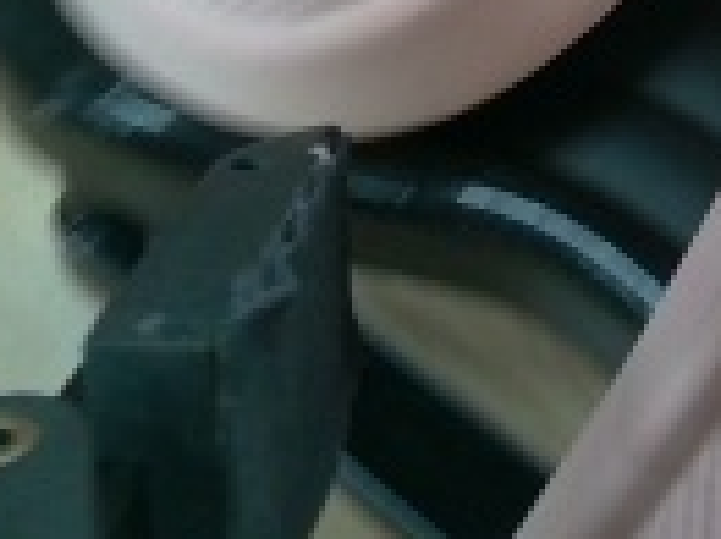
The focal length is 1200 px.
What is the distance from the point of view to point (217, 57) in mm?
159

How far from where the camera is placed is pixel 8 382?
11.08 inches

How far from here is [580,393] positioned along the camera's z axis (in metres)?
0.28

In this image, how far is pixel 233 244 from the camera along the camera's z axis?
8.5cm

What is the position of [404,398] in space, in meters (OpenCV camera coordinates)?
(0.010, 0.027, 0.262)

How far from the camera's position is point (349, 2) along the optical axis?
0.15 metres

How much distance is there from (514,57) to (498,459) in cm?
11.8

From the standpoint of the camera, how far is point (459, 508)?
25.0cm

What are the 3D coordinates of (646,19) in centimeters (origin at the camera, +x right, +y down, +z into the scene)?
(4.5, -3.9, 18.1)

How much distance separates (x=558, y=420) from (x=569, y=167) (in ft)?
0.37

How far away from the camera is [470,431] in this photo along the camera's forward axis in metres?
0.26

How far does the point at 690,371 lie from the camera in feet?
0.43

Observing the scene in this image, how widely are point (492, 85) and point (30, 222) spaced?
0.17 m

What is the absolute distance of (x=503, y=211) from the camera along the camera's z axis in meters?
0.17

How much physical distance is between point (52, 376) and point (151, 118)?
117 mm

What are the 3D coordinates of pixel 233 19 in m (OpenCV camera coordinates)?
(-0.016, -0.033, 0.157)
